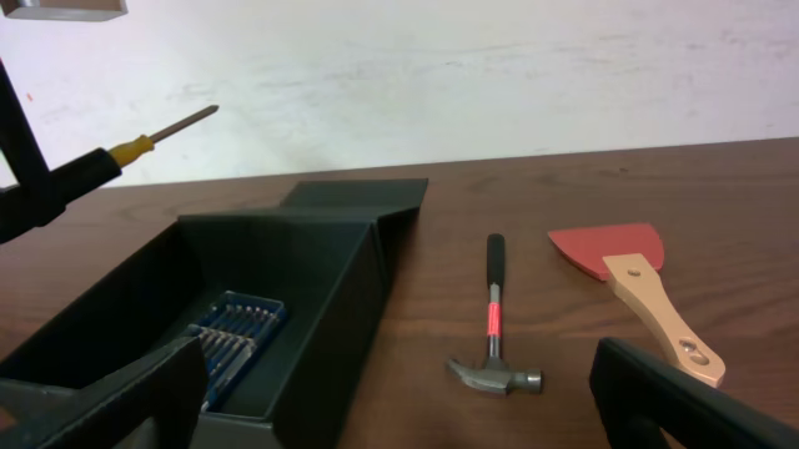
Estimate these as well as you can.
<question>In this gripper-camera shot, is the cream handle near (x=637, y=286) positioned within 20 centimetres of the fingertips, measured point to point?
A: No
B: Yes</question>
<answer>A</answer>
<question>Will the fingertips go beyond the hammer near (x=492, y=379) if the gripper is pushed forward 20 centimetres?
A: Yes
B: No</question>
<answer>A</answer>
<question>Looking at the frame, which way is the cream handle near (x=637, y=286) from the hammer near (x=492, y=379), up or down?
A: up
B: down</question>
<answer>A</answer>
